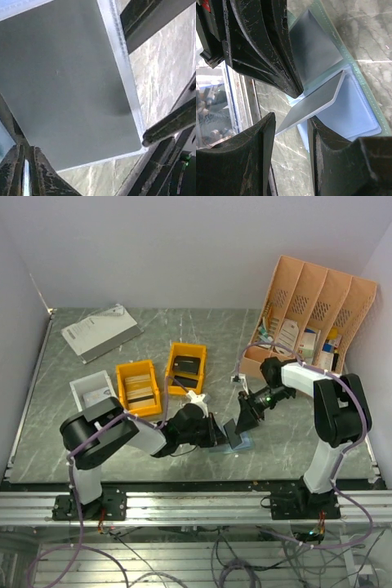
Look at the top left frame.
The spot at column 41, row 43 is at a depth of 119mm.
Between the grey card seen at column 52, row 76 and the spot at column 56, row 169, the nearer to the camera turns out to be the grey card seen at column 52, row 76.
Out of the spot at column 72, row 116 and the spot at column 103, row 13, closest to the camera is the spot at column 103, row 13.
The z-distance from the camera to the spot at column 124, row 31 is 127mm.
